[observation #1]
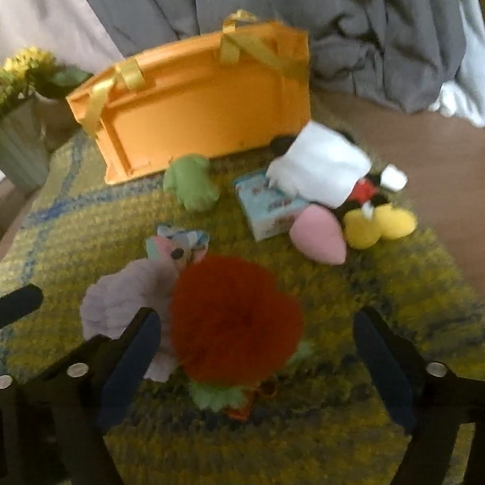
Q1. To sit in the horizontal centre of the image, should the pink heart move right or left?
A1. Left.

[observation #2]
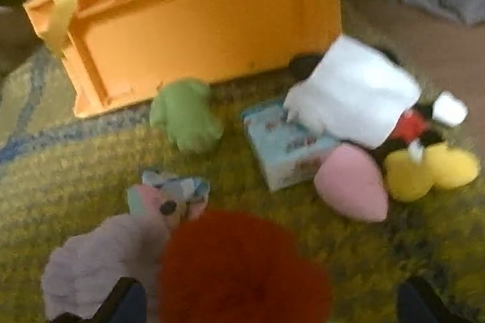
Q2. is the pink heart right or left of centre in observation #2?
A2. Right.

